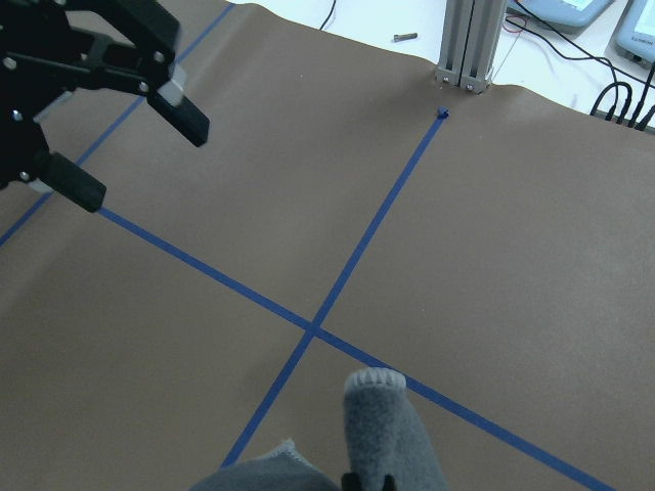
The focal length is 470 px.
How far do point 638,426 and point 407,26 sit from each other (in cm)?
69.1

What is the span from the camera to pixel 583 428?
1.377 ft

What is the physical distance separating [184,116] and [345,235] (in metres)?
0.30

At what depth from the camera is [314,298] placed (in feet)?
1.66

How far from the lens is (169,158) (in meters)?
0.62

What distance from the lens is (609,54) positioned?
738 millimetres

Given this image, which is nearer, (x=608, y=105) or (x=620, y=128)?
(x=620, y=128)

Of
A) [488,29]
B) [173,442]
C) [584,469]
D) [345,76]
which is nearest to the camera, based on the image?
[584,469]

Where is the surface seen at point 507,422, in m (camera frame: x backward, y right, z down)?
(-0.428, 0.163, 0.163)

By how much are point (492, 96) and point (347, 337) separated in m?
0.37

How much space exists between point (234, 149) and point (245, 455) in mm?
367

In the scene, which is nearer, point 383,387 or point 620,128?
point 383,387

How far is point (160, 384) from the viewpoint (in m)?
0.48

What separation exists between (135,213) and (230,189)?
0.395ft

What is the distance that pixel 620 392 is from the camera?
0.43 metres

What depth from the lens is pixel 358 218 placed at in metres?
0.55

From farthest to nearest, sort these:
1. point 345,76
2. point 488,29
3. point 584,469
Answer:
point 345,76 > point 488,29 > point 584,469

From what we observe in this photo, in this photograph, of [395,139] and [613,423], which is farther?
[395,139]

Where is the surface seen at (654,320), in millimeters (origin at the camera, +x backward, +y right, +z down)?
(-458, 318, 75)

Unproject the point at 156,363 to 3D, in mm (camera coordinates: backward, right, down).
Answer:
(-488, -178, 124)

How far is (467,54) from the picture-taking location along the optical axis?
575 mm

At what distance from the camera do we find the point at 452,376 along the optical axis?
452 millimetres

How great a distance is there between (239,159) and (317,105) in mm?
129
